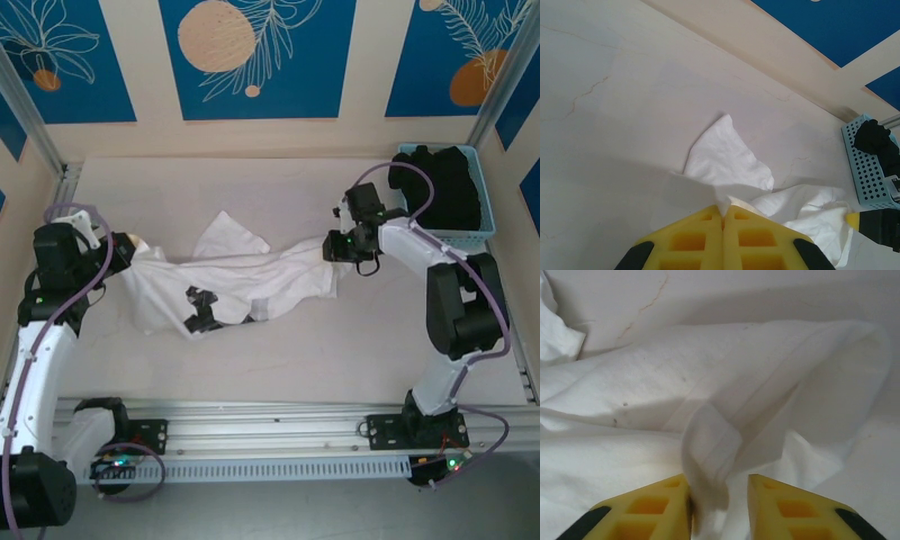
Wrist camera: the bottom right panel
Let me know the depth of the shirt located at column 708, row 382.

Roughly 9.8cm

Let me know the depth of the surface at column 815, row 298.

Roughly 12.8cm

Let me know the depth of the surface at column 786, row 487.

Roughly 7.7cm

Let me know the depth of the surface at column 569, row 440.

Roughly 10.8cm

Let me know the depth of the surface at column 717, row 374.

Roughly 9.7cm

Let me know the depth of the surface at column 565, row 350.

Roughly 17.8cm

